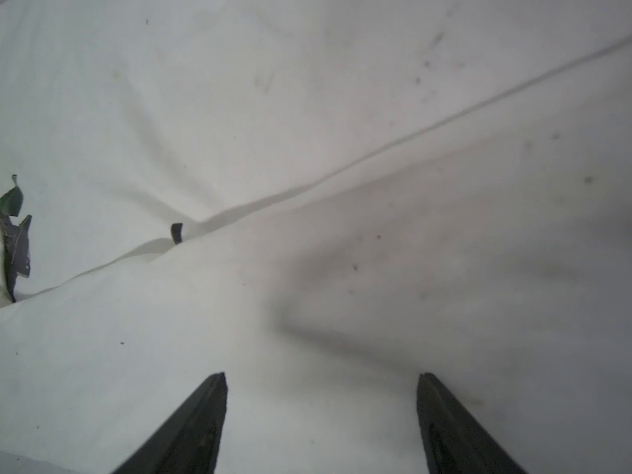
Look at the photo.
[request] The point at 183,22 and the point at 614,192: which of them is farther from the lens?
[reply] point at 183,22
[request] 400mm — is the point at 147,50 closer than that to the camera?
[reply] yes
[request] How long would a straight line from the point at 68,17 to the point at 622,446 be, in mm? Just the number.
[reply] 370
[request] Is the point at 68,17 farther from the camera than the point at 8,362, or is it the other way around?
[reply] point at 8,362
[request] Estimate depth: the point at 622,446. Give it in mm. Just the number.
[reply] 78
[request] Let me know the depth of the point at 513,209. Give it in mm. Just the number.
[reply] 88
